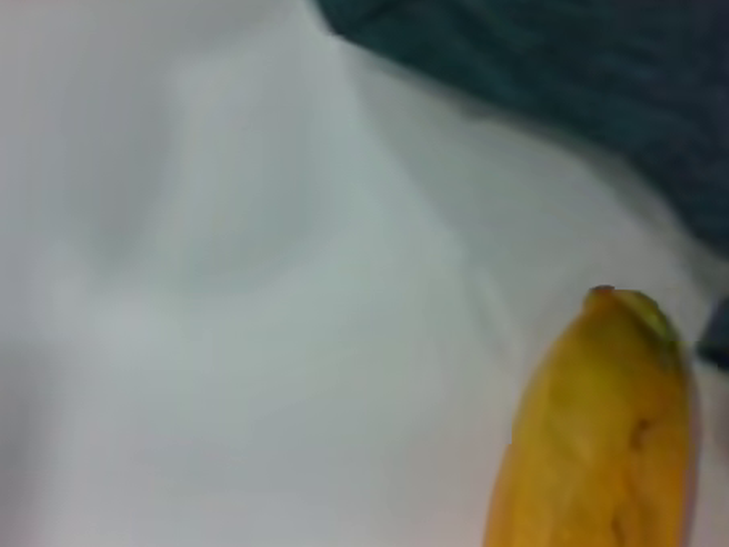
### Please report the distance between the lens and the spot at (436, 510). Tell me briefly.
It's about 238 mm away.

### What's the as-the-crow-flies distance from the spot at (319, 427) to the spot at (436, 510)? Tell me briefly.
roughly 36 mm

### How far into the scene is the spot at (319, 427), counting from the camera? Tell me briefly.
Maybe 245 mm.

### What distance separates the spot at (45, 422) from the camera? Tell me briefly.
It's 250 mm away.

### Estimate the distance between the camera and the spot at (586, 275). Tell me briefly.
251 mm or so.

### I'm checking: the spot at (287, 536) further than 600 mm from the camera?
No.

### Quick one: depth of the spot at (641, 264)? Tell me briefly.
251 mm.

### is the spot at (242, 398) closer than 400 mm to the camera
Yes.

